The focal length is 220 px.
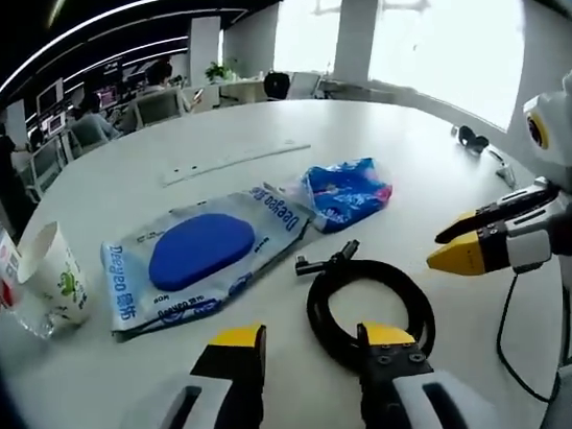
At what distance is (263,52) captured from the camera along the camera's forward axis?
3840mm

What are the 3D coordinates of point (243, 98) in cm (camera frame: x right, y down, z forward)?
(-81.7, -216.2, 367.0)

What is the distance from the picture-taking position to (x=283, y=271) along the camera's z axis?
0.191 meters

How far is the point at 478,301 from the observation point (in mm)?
149

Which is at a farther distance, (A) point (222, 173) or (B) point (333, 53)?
(B) point (333, 53)

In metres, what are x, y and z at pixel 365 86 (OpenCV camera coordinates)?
(0.959, -1.648, 2.321)

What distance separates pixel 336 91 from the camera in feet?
8.091

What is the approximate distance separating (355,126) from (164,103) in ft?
5.605

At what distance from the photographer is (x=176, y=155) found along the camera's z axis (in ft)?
1.368

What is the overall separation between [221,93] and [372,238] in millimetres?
5480

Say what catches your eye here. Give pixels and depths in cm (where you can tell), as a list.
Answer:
- thin black wire (500, 336)
- blue oval lid (200, 252): 19.0 cm
- white table (263, 132): 51.8 cm
- blue tissue packet (347, 193): 26.4 cm
- thin white strip (237, 162): 37.2 cm
- black coiled cable (366, 302)

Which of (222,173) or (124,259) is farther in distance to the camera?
(222,173)

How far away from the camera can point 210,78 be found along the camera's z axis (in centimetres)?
282.9

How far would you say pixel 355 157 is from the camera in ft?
1.329

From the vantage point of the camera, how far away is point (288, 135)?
49.5 centimetres

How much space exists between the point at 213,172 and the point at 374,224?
0.837 feet

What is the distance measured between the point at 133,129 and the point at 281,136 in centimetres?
187.4

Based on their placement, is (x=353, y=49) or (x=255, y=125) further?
(x=353, y=49)
